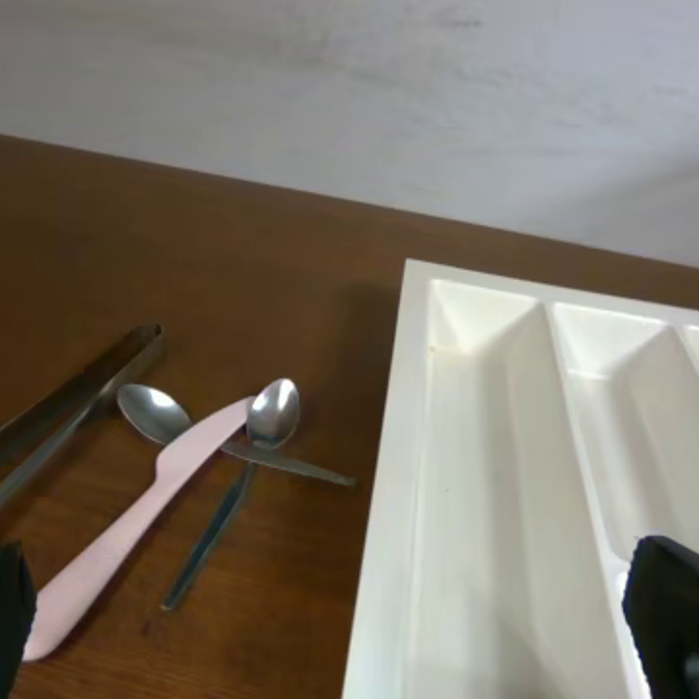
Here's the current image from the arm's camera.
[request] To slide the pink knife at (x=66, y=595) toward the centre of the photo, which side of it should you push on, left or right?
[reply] Left
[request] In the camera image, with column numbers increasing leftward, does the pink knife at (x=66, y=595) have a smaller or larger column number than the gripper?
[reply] Larger
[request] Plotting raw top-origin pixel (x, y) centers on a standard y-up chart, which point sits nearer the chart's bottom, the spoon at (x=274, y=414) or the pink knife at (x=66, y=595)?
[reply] The spoon
